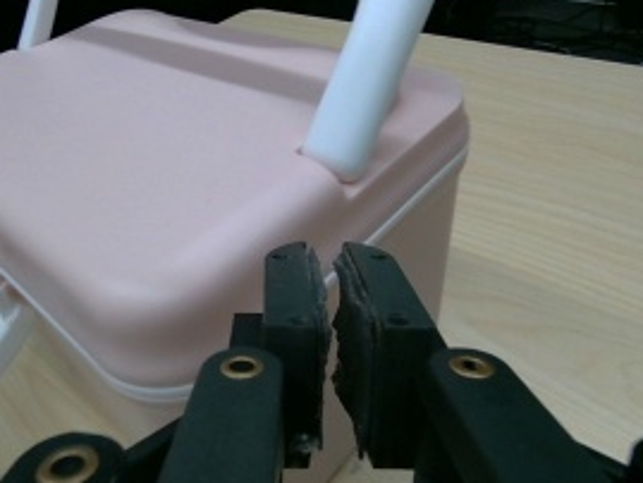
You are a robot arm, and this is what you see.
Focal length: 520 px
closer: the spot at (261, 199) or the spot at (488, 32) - The spot at (261, 199).
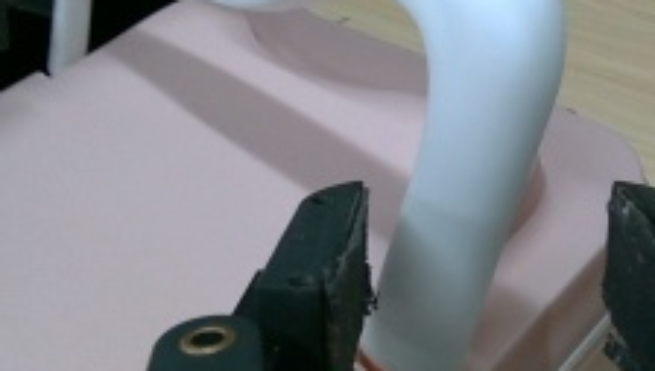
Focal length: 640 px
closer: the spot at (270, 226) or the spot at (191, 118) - The spot at (270, 226).
